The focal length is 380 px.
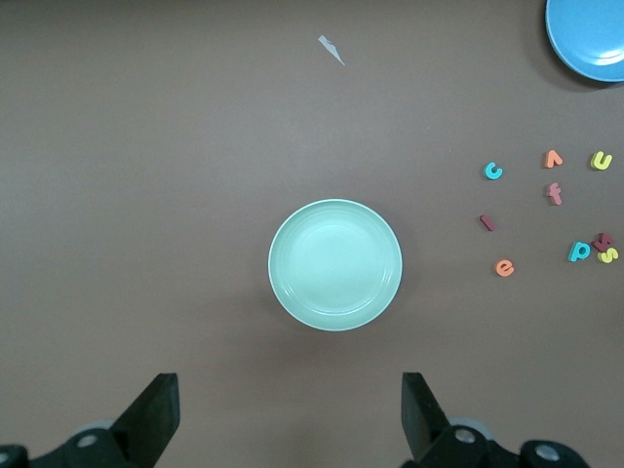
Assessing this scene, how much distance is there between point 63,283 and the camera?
0.59m

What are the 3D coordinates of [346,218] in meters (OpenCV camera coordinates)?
(0.047, -0.029, 0.568)

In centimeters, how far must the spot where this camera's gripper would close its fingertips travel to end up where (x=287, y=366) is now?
45.8

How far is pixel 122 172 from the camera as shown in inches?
22.57

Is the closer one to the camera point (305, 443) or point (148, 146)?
point (148, 146)

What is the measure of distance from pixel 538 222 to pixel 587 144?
0.14 m

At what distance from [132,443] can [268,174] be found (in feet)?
1.59

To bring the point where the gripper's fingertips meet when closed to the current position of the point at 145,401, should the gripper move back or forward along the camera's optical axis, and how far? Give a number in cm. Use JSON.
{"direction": "back", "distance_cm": 3.8}

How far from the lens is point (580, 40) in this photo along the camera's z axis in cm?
54.2

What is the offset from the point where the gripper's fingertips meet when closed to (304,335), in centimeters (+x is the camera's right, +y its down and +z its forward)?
(-0.6, 9.1, 43.0)

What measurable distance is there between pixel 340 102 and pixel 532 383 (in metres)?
0.53

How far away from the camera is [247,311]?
59.1 centimetres

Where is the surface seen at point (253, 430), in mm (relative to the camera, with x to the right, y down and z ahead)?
(-101, 312, 609)

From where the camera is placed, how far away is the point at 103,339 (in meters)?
0.60

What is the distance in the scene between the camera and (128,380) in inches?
23.77

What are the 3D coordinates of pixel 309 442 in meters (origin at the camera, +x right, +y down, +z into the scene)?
(-0.009, 0.331, 0.609)

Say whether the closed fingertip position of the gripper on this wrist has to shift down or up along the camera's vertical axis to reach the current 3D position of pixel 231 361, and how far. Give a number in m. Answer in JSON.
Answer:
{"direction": "down", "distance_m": 0.133}

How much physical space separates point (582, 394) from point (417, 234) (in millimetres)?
371

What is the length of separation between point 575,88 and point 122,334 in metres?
0.79

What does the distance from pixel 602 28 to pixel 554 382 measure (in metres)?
0.53

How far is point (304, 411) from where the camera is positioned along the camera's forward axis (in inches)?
23.81

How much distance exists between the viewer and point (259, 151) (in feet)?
1.86

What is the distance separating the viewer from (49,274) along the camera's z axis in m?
0.59
